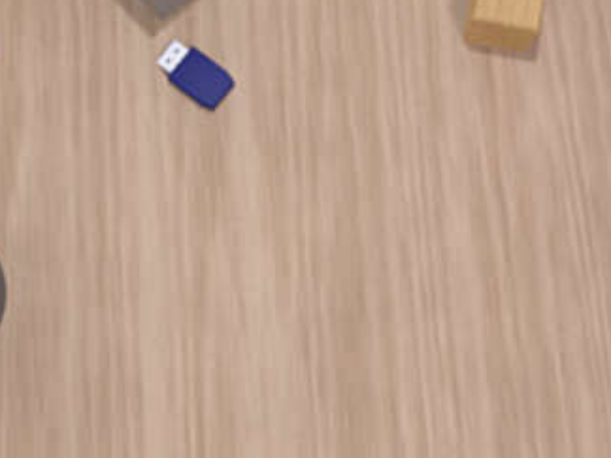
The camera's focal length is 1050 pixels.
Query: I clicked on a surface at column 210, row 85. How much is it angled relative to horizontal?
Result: ~2 deg.
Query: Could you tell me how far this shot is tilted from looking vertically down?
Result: ~10 deg.
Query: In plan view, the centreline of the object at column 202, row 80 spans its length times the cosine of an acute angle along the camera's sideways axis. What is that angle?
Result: ~38 deg.
